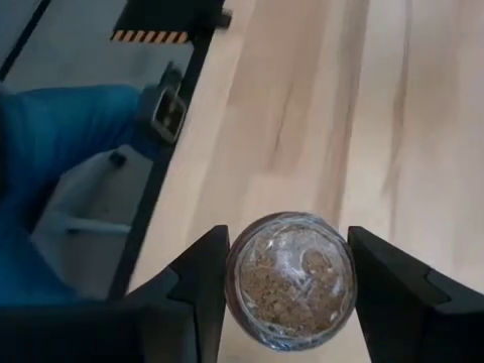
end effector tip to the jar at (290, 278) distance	1.1 in
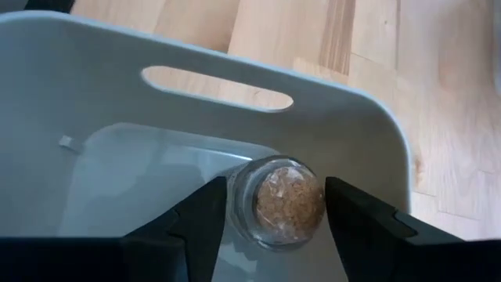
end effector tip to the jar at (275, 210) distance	0.7 in
